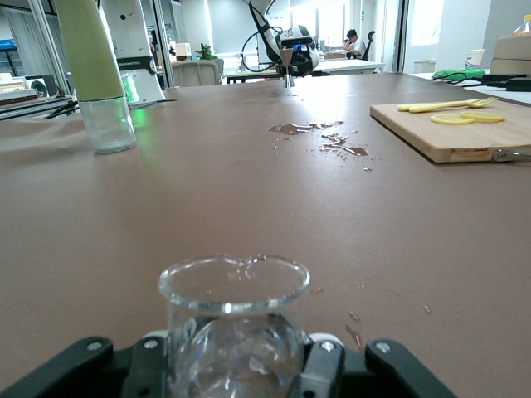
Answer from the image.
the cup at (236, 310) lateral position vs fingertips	left: 0.2cm
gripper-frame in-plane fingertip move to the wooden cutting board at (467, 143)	right: 24.6cm and up: 10.2cm
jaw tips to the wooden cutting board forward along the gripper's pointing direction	21.8cm
